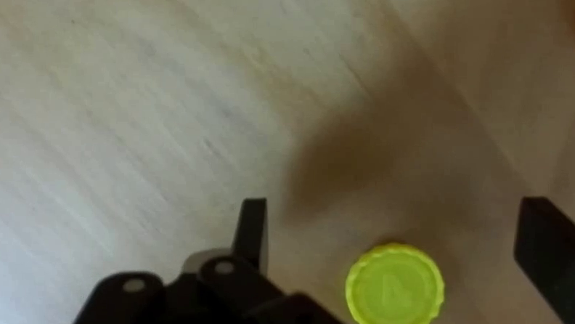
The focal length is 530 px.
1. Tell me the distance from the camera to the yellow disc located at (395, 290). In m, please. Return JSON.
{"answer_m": 0.174}
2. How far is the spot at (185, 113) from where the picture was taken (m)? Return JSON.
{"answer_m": 0.166}
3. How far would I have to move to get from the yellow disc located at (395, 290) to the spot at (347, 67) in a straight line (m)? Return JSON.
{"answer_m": 0.074}
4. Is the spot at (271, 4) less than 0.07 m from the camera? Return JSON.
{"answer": false}
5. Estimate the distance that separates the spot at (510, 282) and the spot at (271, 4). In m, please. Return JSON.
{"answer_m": 0.121}
